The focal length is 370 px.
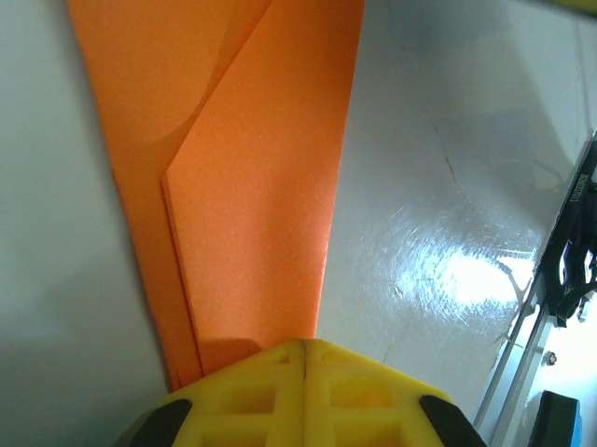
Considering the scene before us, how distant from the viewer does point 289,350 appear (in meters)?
0.083

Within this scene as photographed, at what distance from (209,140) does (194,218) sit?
16 millimetres

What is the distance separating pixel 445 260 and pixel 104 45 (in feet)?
0.458

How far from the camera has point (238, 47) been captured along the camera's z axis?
0.075 meters

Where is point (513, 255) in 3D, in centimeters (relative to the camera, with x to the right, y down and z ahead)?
(12.4, 1.9, 21.1)

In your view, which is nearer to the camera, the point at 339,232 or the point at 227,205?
the point at 227,205

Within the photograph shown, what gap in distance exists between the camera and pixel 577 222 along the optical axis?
288 mm

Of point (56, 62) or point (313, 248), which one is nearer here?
point (56, 62)

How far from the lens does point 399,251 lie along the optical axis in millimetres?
129

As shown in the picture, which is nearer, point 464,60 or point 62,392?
point 62,392

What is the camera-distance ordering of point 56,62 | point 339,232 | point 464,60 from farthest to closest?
point 464,60, point 339,232, point 56,62

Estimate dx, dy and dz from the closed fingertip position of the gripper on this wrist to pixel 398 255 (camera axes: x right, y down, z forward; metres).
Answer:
(0.033, -0.023, 0.035)

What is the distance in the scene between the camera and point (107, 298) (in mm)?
65

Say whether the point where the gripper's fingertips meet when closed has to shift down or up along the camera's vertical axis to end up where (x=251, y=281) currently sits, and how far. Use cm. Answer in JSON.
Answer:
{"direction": "up", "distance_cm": 2.2}

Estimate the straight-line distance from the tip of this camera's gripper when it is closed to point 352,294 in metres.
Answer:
0.027

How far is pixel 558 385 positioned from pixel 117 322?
1.156ft

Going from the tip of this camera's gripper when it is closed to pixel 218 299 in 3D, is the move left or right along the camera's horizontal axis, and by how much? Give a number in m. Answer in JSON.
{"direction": "left", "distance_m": 0.018}

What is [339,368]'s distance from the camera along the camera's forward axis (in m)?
0.074

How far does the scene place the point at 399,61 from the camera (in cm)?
12.3

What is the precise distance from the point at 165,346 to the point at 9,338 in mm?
25

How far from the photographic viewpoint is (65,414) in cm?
6.2

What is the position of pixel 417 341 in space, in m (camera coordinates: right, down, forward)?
(0.046, 0.046, 0.141)

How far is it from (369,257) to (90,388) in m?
0.082

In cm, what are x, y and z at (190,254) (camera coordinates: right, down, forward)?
(-2.1, 0.6, 7.1)

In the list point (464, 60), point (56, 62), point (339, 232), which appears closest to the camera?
point (56, 62)

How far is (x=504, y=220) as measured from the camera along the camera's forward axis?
0.198 meters

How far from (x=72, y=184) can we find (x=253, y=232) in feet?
0.115
